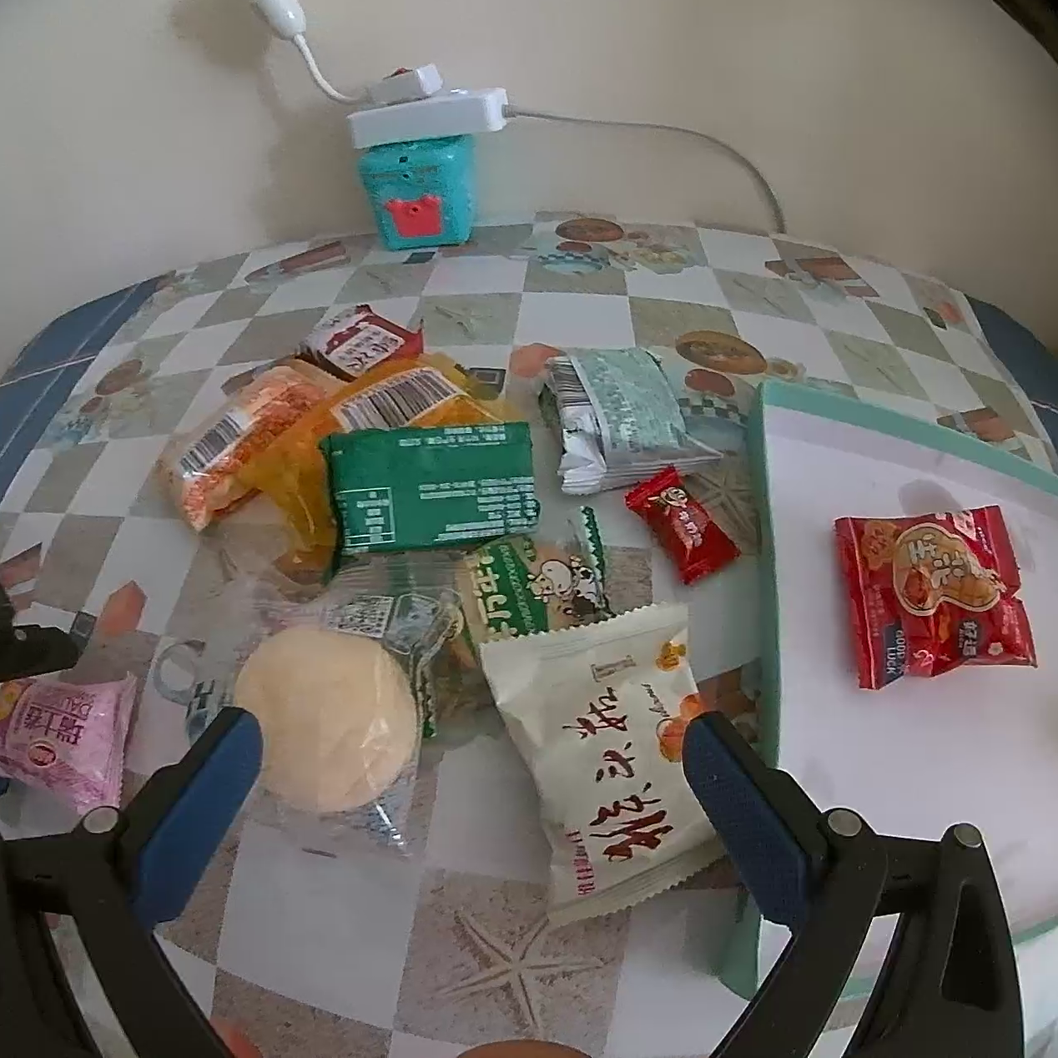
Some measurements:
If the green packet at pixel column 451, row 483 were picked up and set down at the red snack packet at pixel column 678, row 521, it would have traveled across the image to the right.
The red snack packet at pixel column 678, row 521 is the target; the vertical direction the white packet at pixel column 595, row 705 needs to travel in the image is up.
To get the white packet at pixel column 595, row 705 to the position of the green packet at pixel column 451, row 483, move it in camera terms 4 centimetres to the left, 7 centimetres up and 4 centimetres forward.
